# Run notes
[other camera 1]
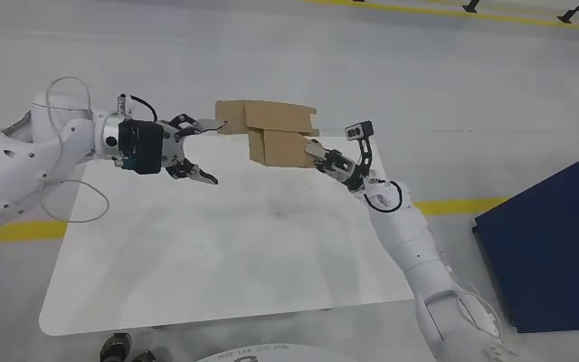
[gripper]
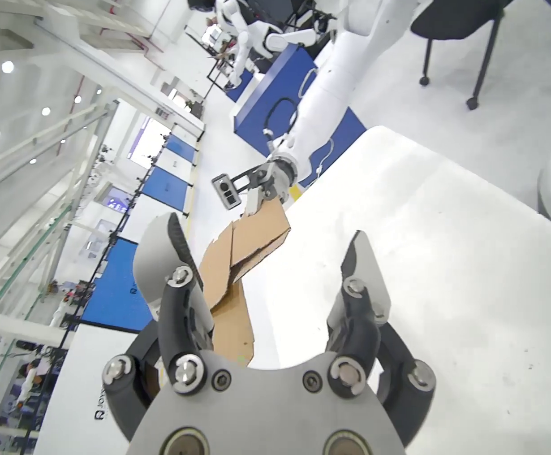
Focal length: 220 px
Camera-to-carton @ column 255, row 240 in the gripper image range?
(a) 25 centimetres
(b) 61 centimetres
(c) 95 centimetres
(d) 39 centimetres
(a) 25 centimetres
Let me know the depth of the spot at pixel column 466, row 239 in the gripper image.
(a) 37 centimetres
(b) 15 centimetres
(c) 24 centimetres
(a) 37 centimetres
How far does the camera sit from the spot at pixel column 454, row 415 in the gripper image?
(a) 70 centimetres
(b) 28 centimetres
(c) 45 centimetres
(b) 28 centimetres
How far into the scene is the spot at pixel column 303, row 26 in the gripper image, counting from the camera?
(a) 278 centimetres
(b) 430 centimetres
(a) 278 centimetres
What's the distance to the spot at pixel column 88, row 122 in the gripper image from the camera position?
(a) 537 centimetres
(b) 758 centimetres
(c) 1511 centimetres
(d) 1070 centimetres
(a) 537 centimetres
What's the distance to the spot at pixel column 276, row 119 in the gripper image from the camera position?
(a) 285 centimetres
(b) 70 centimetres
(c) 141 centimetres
(c) 141 centimetres
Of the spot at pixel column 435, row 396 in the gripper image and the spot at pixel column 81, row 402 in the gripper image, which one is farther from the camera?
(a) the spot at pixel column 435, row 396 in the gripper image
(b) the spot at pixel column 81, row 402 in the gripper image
(b) the spot at pixel column 81, row 402 in the gripper image
